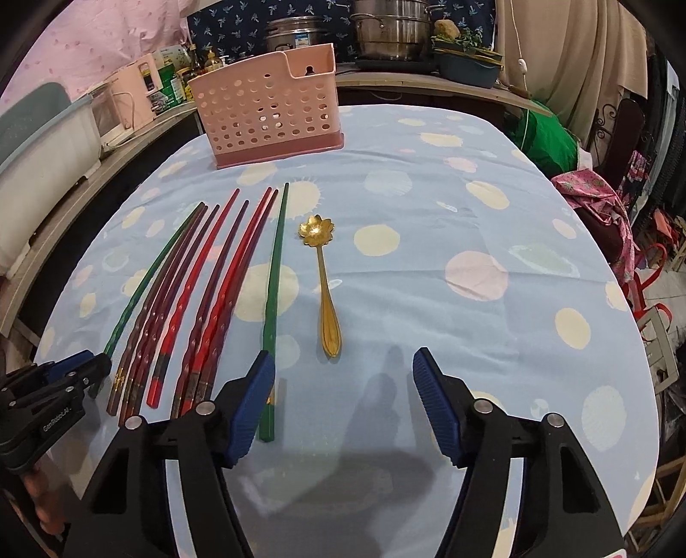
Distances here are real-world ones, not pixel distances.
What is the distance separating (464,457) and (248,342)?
0.139 metres

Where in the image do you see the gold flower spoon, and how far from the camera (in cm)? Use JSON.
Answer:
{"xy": [327, 309], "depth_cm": 16.6}

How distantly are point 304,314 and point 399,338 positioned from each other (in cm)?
6.2

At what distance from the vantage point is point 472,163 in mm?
272

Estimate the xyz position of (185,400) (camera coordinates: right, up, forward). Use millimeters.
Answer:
(-98, -69, 131)

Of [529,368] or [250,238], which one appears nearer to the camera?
[529,368]

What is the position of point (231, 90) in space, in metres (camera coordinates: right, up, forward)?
(-0.137, 0.240, 0.233)

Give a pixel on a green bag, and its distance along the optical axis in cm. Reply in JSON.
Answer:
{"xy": [548, 137], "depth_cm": 62.3}

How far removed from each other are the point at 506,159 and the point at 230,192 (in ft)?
1.191

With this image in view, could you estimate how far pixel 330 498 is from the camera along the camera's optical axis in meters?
0.101

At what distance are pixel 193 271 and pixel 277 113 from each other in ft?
0.718

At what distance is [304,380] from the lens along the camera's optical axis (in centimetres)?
14.2

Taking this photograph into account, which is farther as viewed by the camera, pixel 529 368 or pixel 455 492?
pixel 529 368

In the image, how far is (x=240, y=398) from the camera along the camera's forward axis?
0.080 meters

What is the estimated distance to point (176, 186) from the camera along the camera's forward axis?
31.8cm

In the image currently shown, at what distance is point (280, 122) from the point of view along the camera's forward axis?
284 millimetres

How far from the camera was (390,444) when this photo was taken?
0.116 m

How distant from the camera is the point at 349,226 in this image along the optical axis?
0.214 meters

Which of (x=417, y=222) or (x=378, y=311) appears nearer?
(x=378, y=311)

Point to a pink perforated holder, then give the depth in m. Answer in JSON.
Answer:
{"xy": [266, 107], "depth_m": 0.259}
